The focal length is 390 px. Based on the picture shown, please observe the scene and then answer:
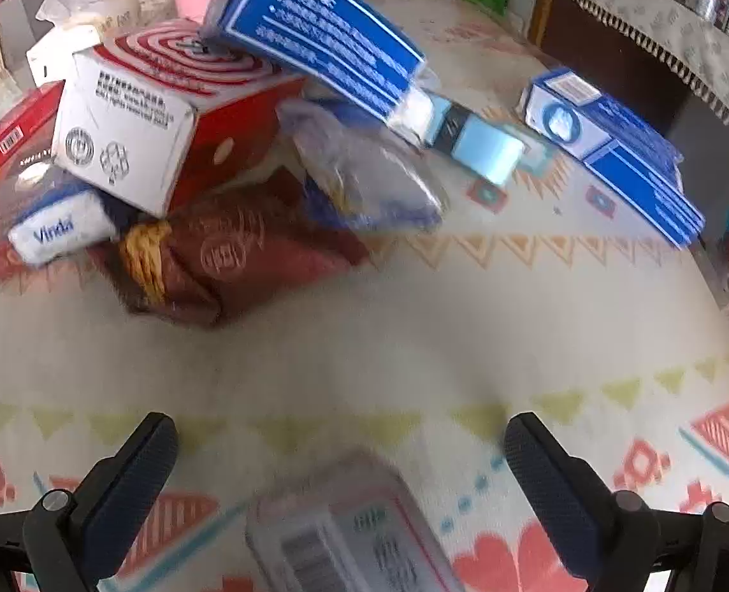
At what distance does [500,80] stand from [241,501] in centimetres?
31.0

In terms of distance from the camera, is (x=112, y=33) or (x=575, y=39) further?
(x=575, y=39)

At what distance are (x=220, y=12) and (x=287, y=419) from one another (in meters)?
0.122

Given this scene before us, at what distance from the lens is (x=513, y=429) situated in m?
0.105

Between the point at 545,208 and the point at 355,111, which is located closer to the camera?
the point at 355,111

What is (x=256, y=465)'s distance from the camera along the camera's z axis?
107mm

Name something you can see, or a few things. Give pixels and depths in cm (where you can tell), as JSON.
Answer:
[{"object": "red-and-white box", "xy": [158, 119], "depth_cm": 8.7}, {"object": "Vinda tissue pack", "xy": [59, 227], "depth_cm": 10.5}, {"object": "clear plastic bag", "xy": [368, 170]}, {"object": "brown-red bag", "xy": [234, 253], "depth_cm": 11.3}, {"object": "blue box", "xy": [317, 36], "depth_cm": 9.5}]

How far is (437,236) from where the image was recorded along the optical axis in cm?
16.0

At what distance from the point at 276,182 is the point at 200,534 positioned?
12.6cm

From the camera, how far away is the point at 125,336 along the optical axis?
128mm

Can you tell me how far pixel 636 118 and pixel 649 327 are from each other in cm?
13.6

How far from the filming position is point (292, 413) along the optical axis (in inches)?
4.60

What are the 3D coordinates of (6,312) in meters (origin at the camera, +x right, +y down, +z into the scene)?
(-0.171, 0.007, 0.129)

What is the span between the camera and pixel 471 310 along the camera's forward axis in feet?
0.461

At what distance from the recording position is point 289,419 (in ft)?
0.379

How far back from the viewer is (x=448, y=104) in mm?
172

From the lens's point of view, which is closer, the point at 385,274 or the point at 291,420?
the point at 291,420

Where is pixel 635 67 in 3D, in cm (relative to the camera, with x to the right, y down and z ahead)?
(93.2, -77.2, 91.8)
